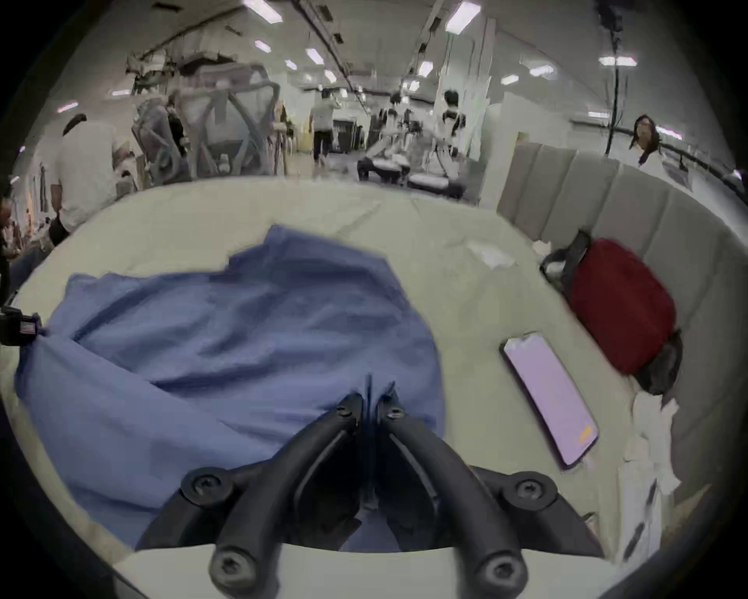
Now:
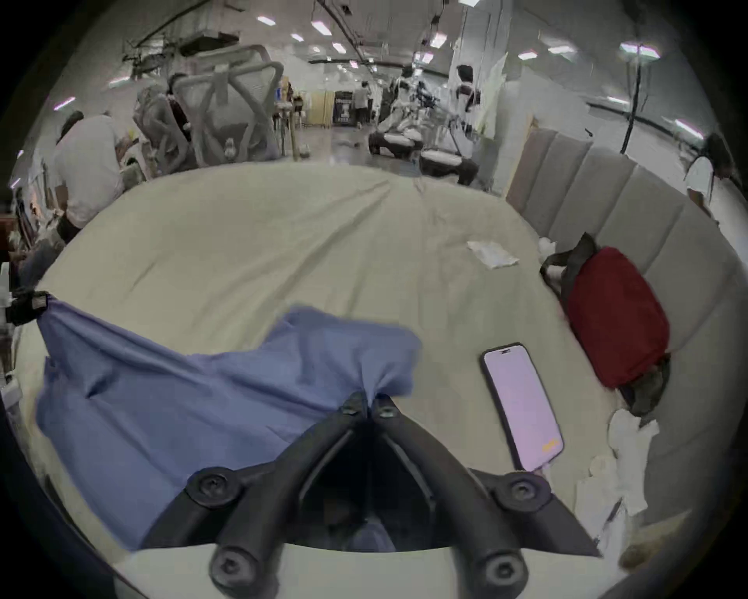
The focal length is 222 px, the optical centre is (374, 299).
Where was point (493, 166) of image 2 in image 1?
[479, 186]
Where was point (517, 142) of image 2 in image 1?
[502, 161]
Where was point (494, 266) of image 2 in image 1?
[494, 266]
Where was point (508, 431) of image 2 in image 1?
[540, 422]
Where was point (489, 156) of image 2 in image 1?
[475, 178]
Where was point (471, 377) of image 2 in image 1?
[492, 369]
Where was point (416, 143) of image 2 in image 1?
[404, 168]
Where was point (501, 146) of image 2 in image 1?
[486, 166]
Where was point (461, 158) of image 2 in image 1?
[448, 180]
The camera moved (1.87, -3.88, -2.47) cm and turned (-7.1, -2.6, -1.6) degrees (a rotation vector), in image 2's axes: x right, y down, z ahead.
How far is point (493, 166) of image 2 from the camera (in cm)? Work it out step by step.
In image 1: (479, 186)
Lens distortion: too large to triangulate
Estimated depth ≈ 220.6 cm
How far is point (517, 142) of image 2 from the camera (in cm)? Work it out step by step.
In image 1: (502, 161)
Lens distortion: too large to triangulate
Estimated depth ≈ 179.4 cm
